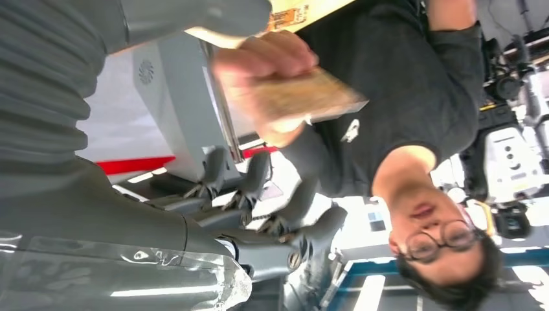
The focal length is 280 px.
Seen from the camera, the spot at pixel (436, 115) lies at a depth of 0.540 metres.
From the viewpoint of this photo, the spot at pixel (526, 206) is 1.436 metres away.
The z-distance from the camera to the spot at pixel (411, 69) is 0.535 metres.
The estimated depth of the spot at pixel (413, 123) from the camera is 0.537 metres.
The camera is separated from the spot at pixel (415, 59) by 0.538 metres.
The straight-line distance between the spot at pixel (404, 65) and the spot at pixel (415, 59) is 0.025 metres.
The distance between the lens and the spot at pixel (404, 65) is 0.538 metres.
